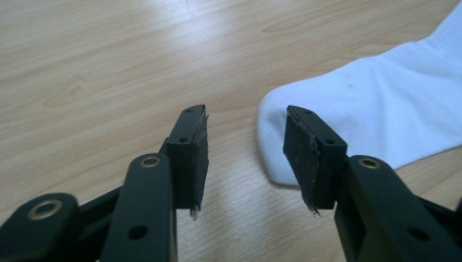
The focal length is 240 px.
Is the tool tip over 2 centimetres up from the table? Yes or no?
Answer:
Yes.
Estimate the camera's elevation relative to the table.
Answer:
13.3 centimetres.
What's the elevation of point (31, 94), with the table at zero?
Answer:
0.0 centimetres.
